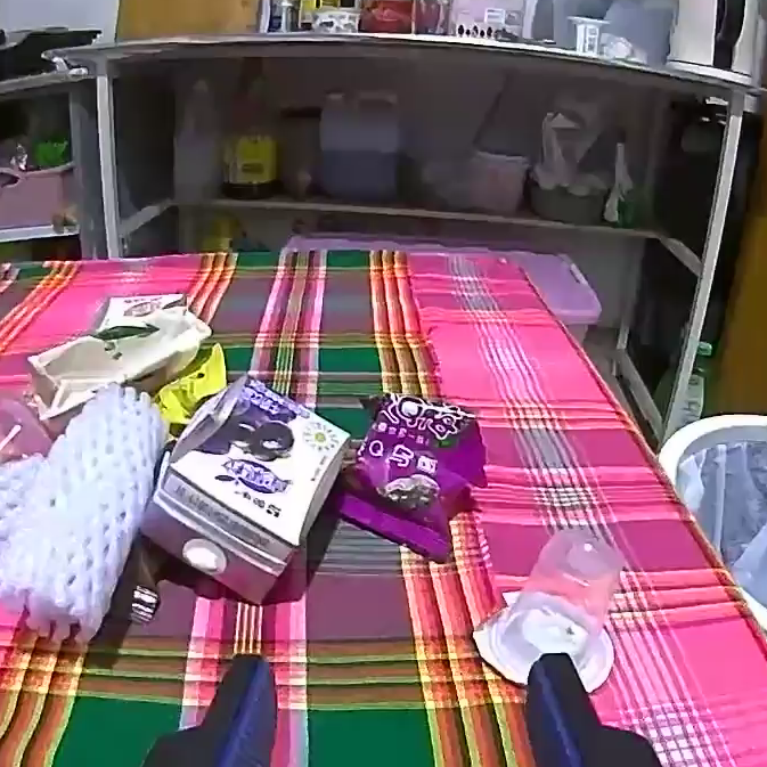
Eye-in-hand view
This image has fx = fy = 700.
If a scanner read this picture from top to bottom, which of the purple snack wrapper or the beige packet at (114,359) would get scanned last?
the purple snack wrapper

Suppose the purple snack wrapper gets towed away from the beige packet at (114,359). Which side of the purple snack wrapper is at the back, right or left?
left

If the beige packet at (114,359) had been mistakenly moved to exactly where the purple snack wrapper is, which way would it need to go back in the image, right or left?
left

